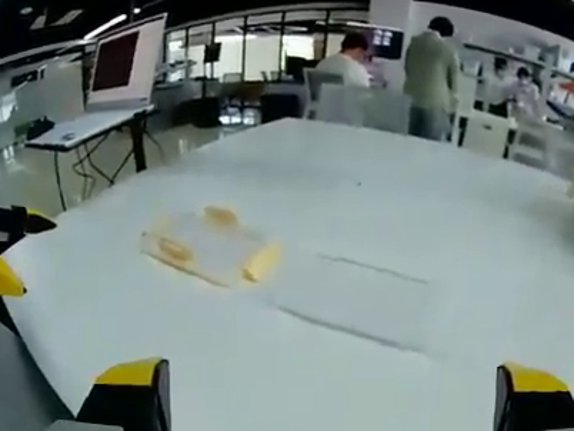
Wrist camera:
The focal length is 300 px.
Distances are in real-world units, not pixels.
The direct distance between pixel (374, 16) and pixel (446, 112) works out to 121.7 in.
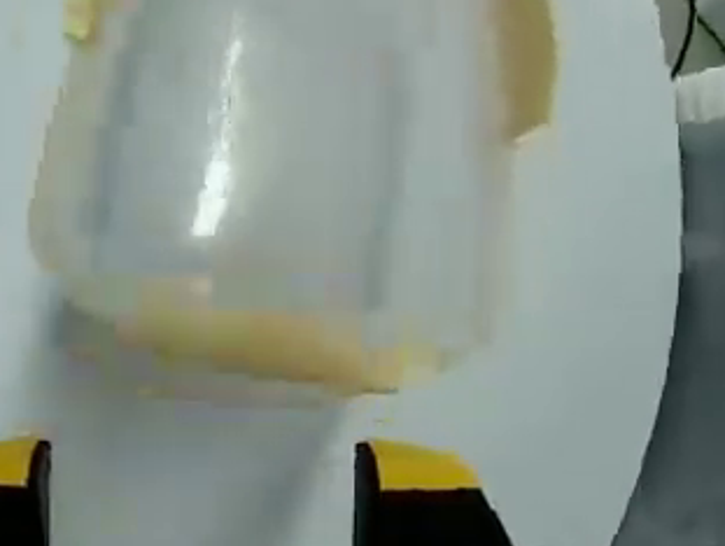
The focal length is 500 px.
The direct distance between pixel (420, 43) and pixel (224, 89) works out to 3.6 in.
